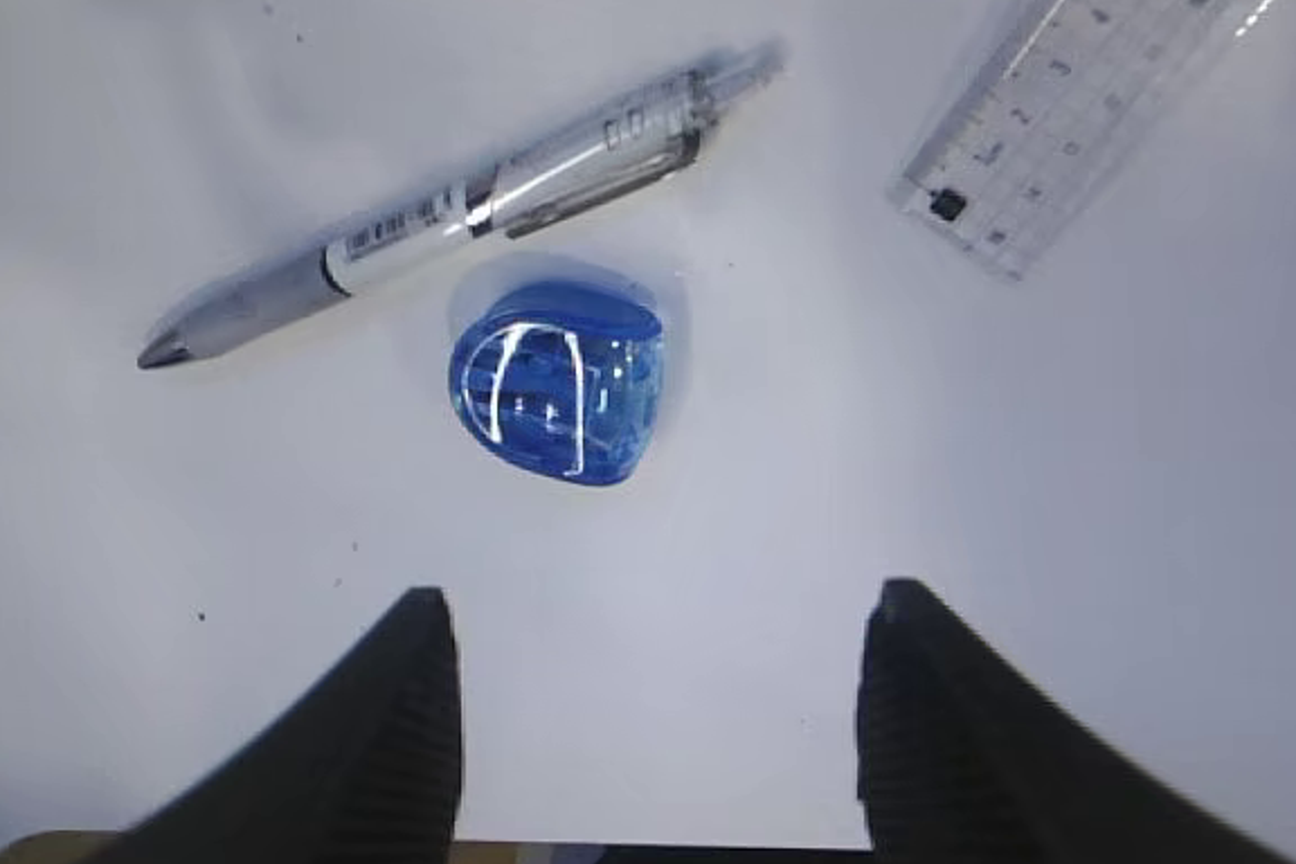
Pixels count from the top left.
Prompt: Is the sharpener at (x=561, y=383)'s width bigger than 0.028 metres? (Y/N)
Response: Y.

